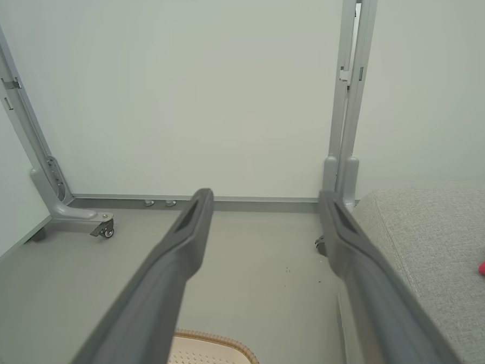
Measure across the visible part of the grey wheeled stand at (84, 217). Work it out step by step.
Physical size ≈ 27.8 cm
Edge pixels: (36, 187), (112, 235)
Apparent size = √((112 − 36)² + (235 − 187)²) = 90 px
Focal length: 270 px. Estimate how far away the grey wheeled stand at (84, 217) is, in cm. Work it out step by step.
Distance from the camera = focal length × physical size / apparent size = 270 × 27.8 / 90 = 83.4 cm
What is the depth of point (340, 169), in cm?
84.0
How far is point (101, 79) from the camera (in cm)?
77.2
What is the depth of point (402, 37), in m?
0.653
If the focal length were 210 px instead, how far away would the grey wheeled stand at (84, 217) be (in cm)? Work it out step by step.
Distance from the camera = focal length × physical size / apparent size = 210 × 27.8 / 90 = 64.9 cm
